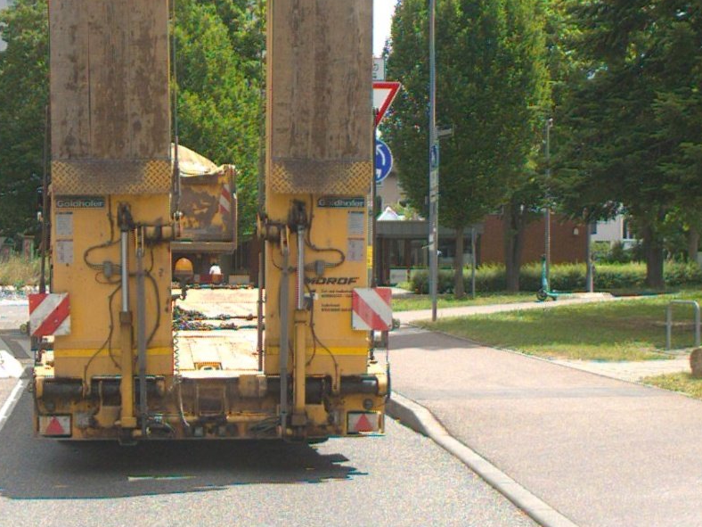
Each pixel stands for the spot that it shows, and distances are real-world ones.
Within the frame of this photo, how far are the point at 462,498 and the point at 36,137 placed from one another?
52.8 meters

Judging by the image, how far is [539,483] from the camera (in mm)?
9860

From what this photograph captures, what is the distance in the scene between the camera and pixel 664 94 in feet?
76.4

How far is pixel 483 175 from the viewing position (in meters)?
39.2

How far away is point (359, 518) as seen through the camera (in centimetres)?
893

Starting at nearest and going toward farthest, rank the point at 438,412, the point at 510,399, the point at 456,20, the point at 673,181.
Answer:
1. the point at 438,412
2. the point at 510,399
3. the point at 673,181
4. the point at 456,20

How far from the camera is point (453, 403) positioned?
45.4 feet

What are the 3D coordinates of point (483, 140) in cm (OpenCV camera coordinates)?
(345, -308, 3864)

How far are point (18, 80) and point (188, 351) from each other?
50.7 metres

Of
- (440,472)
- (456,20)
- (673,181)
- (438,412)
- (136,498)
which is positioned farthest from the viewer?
(456,20)

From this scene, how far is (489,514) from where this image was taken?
894 cm

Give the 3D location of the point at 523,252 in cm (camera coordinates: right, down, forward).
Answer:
(883, -53, 7602)

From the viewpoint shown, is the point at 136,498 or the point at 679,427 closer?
the point at 136,498

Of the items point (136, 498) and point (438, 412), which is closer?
point (136, 498)

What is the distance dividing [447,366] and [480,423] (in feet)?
17.4

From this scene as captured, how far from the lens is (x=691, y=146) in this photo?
24.3 meters

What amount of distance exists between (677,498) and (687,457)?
1.61 meters

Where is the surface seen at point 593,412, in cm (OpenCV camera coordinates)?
(215, 127, 1319)

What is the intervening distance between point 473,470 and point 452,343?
10.7 meters

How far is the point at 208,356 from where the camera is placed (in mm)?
10574

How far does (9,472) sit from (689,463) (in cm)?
482

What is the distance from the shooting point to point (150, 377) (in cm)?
977
